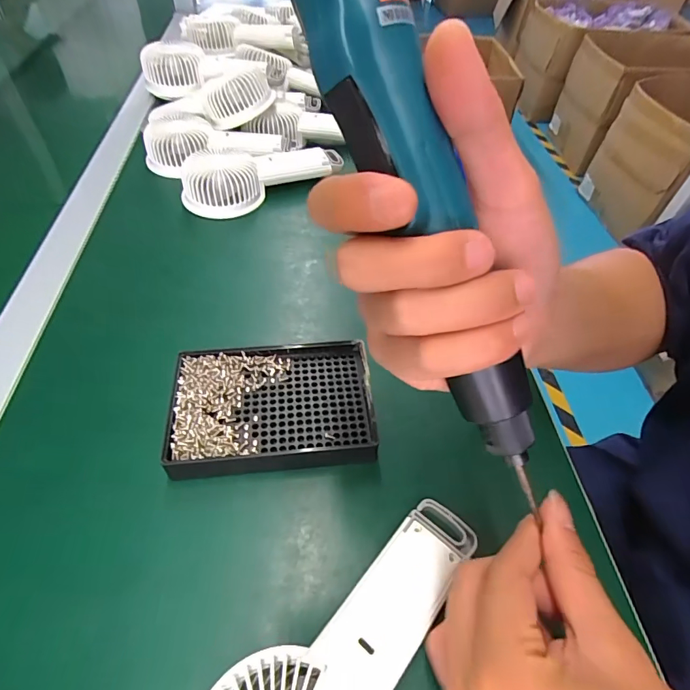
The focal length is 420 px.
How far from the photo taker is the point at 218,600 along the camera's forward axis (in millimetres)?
238

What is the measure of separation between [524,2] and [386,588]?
2736 millimetres

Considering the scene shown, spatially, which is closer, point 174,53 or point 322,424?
point 322,424

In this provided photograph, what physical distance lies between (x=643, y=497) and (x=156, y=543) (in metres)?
0.339

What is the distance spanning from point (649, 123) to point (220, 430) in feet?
5.796

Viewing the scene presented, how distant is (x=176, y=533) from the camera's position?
25.8 cm

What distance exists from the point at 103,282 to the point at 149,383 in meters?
0.123

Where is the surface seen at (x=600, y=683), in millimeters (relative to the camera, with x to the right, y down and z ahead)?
(87, 115, 144)

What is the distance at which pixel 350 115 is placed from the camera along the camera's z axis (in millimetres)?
137

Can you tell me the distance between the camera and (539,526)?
7.60 inches

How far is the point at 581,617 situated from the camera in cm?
16.5

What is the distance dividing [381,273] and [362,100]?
54mm

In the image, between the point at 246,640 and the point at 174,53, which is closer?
the point at 246,640

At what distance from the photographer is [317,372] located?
1.042 ft

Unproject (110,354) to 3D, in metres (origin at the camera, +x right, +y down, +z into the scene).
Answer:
(-0.190, 0.008, 0.343)

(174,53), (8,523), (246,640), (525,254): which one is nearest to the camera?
(525,254)

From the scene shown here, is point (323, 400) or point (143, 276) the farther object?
point (143, 276)

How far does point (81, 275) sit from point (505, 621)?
0.415m

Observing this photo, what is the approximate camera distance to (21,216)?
1272mm

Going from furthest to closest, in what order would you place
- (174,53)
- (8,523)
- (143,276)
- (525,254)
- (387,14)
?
1. (174,53)
2. (143,276)
3. (8,523)
4. (525,254)
5. (387,14)

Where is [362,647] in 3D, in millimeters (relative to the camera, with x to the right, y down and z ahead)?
(8, 142, 199)

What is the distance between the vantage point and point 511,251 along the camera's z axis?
6.49 inches

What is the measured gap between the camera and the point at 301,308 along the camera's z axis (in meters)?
0.377
